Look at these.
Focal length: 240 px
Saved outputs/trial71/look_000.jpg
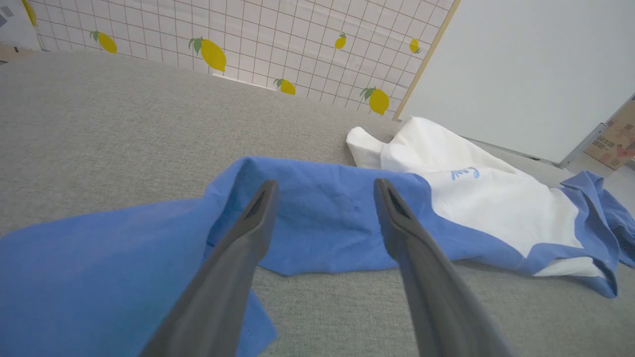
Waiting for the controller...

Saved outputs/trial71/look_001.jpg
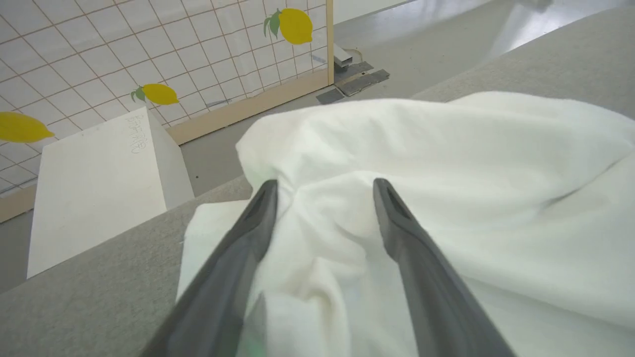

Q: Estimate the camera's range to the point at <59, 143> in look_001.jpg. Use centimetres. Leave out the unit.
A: 46.9
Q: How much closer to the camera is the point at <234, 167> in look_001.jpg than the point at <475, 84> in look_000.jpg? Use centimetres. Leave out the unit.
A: 43.2
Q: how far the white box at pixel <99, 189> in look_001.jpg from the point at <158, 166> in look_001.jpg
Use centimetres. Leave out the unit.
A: 10.2
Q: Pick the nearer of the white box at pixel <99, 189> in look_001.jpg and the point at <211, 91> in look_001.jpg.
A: white box at pixel <99, 189> in look_001.jpg
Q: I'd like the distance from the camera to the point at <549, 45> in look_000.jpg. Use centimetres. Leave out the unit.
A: 93.0
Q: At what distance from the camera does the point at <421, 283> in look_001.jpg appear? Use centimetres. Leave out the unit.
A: 6.5
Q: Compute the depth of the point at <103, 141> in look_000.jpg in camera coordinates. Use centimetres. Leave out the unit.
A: 19.0
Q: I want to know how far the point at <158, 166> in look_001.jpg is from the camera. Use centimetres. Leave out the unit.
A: 42.1
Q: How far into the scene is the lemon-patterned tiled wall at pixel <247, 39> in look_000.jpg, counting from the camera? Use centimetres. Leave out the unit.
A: 75.2
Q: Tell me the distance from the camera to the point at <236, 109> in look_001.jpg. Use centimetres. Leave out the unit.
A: 63.5
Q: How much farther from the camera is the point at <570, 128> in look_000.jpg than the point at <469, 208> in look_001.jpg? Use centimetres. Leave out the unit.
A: 107.8
